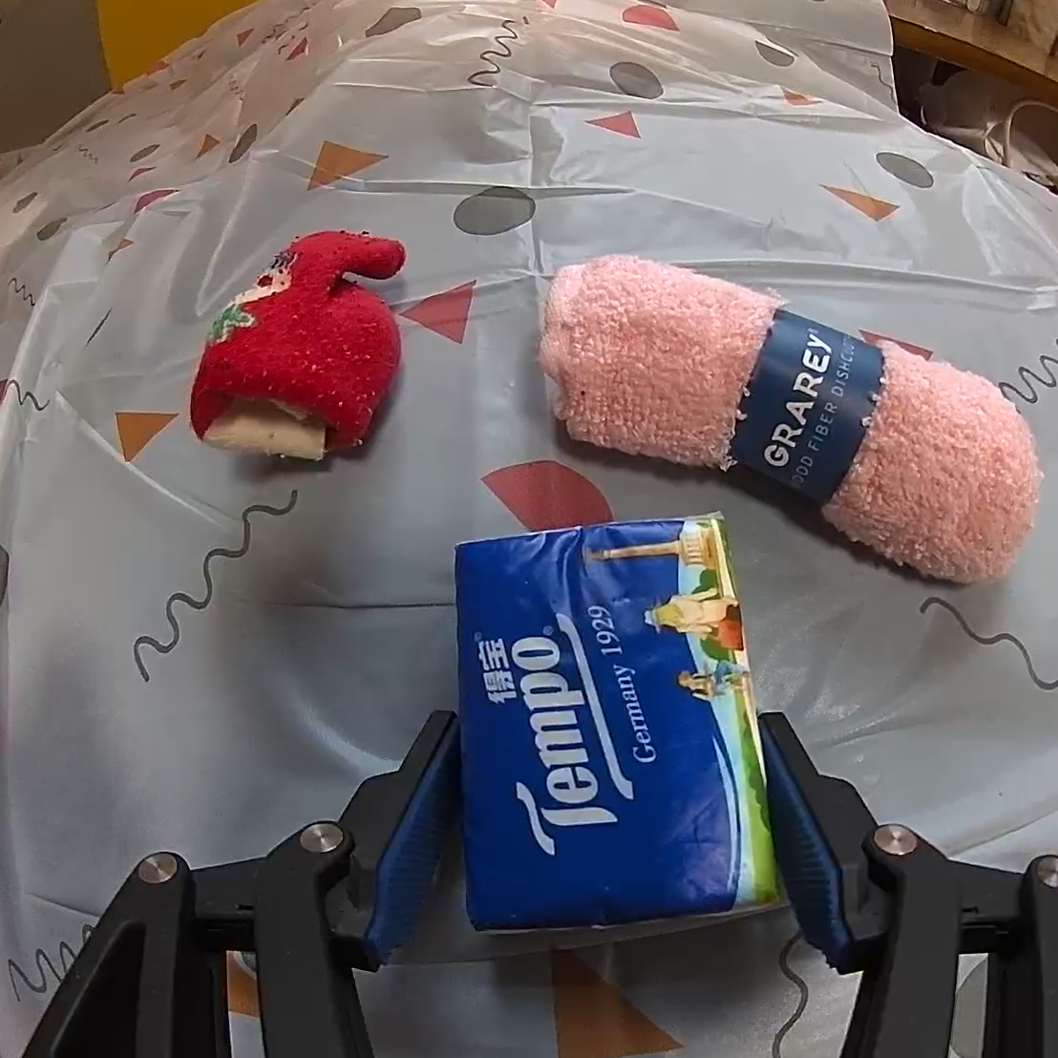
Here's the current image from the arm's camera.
Can you estimate how wide the blue Tempo tissue pack at (608,720) actually is? Answer in a sentence.
=> The width across the blue Tempo tissue pack at (608,720) works out to 5.1 cm.
How long would a straight line from the blue Tempo tissue pack at (608,720) to the rolled pink fleece towel at (667,369) be? Answer in a sentence.
=> The segment joining the blue Tempo tissue pack at (608,720) and the rolled pink fleece towel at (667,369) has a length of 7.1 cm.
Depth estimate for the red plush sock at (303,358), please. Answer in a sentence.
=> The range from the camera to the red plush sock at (303,358) is 11.0 cm.
